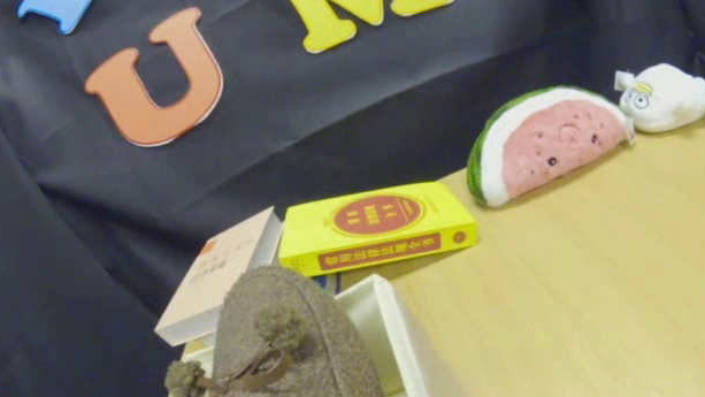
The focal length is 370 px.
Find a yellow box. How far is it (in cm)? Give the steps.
Position in the image: (407, 221)
Endpoints: (280, 244), (468, 210)
Size in the image = √((468 - 280)² + (244 - 210)²) = 191 px
Physical size ≈ 27.0 cm
Distance from the camera = focal length × physical size / size in the image = 370 × 27.0 / 191 = 52.3 cm
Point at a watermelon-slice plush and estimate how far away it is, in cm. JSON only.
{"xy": [560, 126], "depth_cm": 47.9}
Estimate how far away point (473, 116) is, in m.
0.76
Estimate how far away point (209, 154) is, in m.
0.75
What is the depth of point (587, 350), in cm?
28.3
